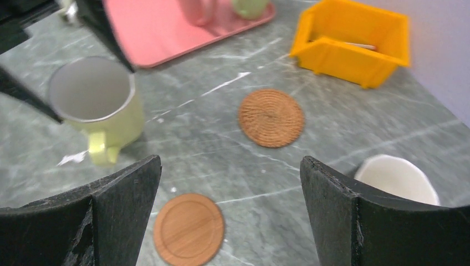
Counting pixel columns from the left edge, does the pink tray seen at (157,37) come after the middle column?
no
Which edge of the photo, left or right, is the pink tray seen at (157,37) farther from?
right
